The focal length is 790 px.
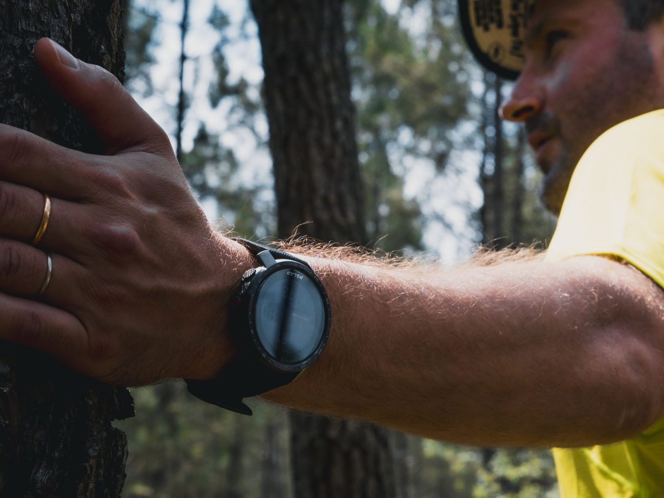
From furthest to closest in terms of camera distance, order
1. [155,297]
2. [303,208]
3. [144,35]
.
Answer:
[144,35], [303,208], [155,297]

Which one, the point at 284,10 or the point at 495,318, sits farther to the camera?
the point at 284,10

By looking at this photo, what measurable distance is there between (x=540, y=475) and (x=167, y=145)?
9.74 metres

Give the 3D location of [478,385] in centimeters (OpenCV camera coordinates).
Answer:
(20, 19, 109)

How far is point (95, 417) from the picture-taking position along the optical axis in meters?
1.09

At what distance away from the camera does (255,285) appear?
3.39ft

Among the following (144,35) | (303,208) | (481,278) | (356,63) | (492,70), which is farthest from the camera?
(356,63)

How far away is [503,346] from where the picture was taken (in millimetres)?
1092

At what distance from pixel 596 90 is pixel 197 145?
464 inches

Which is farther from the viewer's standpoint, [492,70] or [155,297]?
[492,70]

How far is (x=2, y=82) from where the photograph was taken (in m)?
1.03

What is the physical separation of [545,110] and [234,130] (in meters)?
14.9

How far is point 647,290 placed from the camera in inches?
45.3

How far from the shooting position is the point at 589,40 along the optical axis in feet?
7.78

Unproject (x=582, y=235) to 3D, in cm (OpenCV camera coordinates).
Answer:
(40, -2, 127)

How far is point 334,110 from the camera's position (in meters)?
5.09

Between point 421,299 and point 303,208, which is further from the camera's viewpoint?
point 303,208

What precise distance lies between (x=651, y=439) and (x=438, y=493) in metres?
45.7

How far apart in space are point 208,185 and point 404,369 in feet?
55.6

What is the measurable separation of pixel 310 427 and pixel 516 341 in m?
3.80

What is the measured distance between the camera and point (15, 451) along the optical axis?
1008 millimetres

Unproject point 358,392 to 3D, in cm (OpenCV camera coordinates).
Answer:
(3, 19, 107)

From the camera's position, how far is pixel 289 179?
499cm
